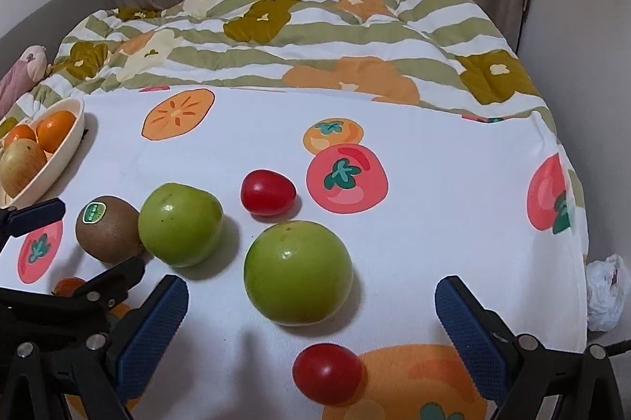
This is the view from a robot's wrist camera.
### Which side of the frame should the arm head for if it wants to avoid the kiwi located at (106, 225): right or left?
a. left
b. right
b.

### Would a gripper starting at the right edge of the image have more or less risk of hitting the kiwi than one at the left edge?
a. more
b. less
b.

